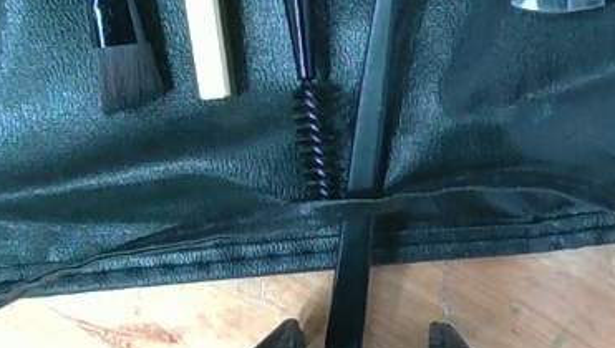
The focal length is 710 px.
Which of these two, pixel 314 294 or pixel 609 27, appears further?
pixel 314 294

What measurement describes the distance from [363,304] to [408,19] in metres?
0.057

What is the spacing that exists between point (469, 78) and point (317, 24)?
0.029 m

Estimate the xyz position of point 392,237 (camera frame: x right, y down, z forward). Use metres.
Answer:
(0.017, 0.013, 0.142)

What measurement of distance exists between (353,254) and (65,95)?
2.47 inches

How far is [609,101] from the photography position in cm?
12.4

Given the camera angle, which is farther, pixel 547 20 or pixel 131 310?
pixel 131 310

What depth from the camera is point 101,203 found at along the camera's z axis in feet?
0.482

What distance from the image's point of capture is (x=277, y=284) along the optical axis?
0.151 meters

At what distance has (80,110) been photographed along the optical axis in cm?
14.4

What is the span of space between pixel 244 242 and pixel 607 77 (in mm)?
77

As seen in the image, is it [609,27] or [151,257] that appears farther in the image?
[151,257]

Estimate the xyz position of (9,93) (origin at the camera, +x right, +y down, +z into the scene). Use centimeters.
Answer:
(-5.6, -1.5, 14.5)

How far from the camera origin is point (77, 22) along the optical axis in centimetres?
14.1

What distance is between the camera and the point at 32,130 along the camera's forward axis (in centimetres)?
14.5

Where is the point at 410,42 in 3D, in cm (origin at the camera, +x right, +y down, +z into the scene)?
(1.9, -2.4, 13.1)

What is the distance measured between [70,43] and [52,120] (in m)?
0.015

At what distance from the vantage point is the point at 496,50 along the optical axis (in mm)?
127

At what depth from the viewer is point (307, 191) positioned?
13.9cm

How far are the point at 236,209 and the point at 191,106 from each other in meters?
0.021

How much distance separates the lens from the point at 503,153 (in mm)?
131
